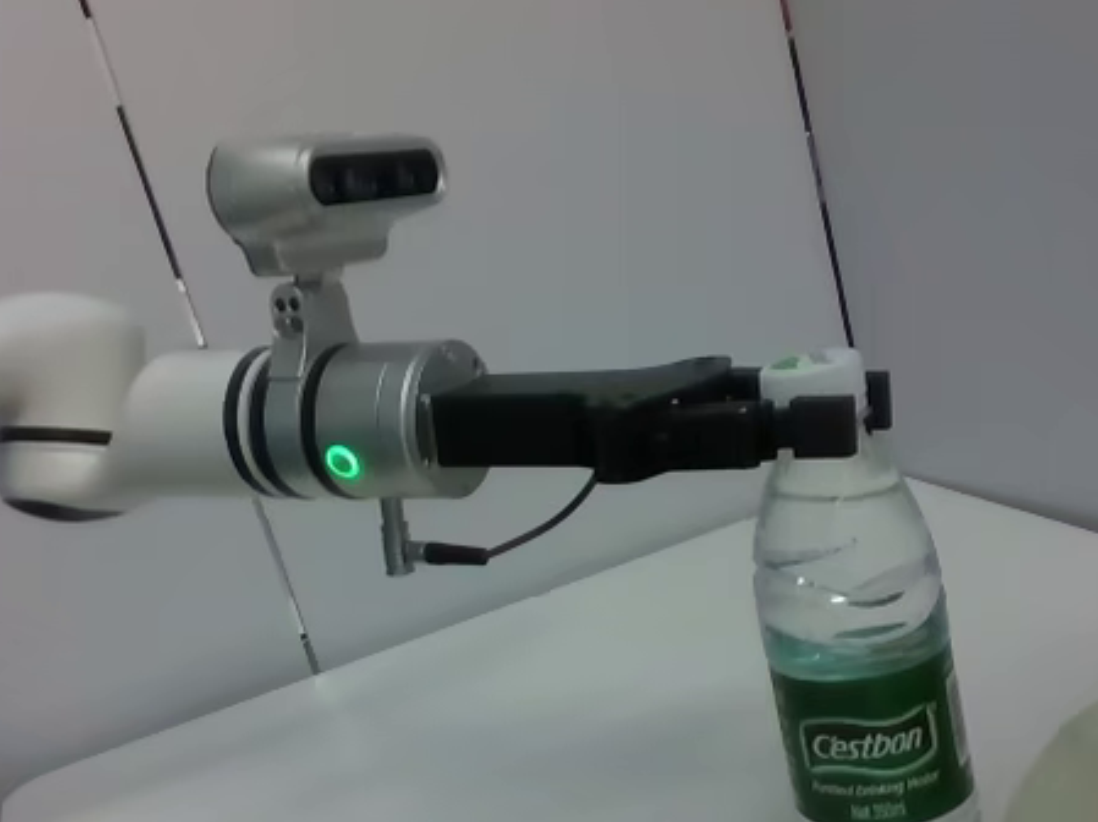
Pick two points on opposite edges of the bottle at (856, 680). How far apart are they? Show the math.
Physical size ≈ 5.5 cm
Edge pixels: (775, 695), (951, 663)
Apparent size = √((951 - 775)² + (695 - 663)²) = 179 px
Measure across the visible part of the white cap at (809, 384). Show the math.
Physical size ≈ 3.2 cm
Edge pixels: (759, 384), (864, 384)
Apparent size = 864 - 759 = 105 px
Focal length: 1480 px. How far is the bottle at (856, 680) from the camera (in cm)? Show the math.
Distance from the camera = focal length × physical size / apparent size = 1480 × 5.5 / 179 = 45.5 cm
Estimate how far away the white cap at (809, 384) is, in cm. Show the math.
Distance from the camera = focal length × physical size / apparent size = 1480 × 3.2 / 105 = 45.1 cm
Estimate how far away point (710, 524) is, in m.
0.987
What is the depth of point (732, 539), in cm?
95.6
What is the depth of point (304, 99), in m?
0.837
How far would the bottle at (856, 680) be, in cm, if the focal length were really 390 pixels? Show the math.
Distance from the camera = focal length × physical size / apparent size = 390 × 5.5 / 179 = 12.0 cm
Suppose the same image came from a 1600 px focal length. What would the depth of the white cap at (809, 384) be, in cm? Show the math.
Distance from the camera = focal length × physical size / apparent size = 1600 × 3.2 / 105 = 48.8 cm
